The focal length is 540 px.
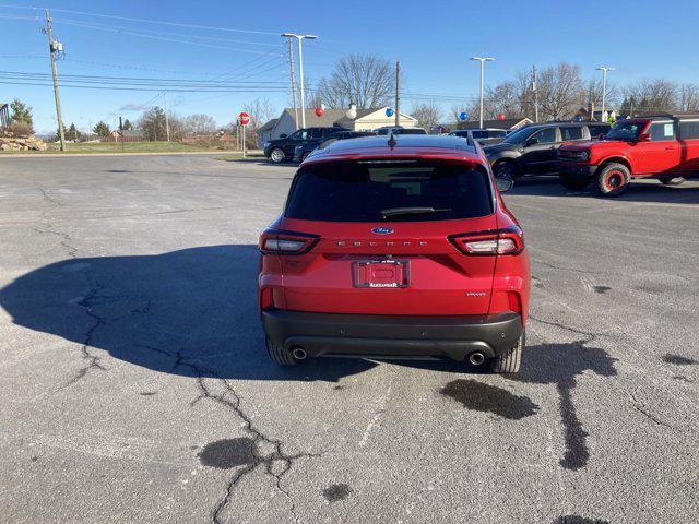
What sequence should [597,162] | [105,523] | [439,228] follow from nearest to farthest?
[105,523] < [439,228] < [597,162]

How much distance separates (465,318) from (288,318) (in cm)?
112

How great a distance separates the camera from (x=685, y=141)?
13.8m

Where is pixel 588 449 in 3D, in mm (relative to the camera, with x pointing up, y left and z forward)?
(-1070, -1363, 3070)

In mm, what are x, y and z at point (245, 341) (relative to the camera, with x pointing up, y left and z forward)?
(-700, 921, 4750)

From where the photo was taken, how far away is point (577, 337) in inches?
185

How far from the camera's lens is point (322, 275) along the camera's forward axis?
11.1 ft

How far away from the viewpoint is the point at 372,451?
311cm

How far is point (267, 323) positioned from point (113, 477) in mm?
1238

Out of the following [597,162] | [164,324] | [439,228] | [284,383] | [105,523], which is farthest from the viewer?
[597,162]

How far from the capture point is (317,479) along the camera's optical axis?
2.87 m

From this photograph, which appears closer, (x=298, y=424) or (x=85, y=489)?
(x=85, y=489)

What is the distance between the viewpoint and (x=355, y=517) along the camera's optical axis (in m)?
2.58

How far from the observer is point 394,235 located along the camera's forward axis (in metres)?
3.27

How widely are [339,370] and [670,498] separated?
7.47 ft

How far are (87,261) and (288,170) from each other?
17425mm

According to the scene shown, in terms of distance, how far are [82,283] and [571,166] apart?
12147 mm

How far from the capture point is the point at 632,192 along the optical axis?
591 inches

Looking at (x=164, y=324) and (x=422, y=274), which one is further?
(x=164, y=324)

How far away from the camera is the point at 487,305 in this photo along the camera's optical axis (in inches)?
131

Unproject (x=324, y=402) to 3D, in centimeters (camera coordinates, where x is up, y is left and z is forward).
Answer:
(-96, 17, 369)

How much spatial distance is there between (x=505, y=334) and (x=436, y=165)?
1.17 m

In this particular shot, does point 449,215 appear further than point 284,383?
No
